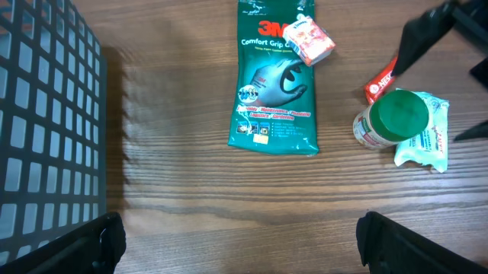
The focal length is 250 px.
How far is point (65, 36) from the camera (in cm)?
29.3
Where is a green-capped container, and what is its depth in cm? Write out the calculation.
Location: (392, 121)
Edge pixels: (380, 99), (400, 141)
Apparent size = sqrt((400 - 380)**2 + (141 - 99)**2) = 47 px
Actual size ~ 5.9 cm
Depth = focal length * actual size / apparent size = 250 * 5.9 / 47 = 31.4 cm
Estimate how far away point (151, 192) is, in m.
0.381
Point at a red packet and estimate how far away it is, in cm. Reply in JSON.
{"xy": [378, 84], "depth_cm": 40.3}
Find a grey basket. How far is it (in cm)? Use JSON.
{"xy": [53, 64], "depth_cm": 26.5}
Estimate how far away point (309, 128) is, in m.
0.383
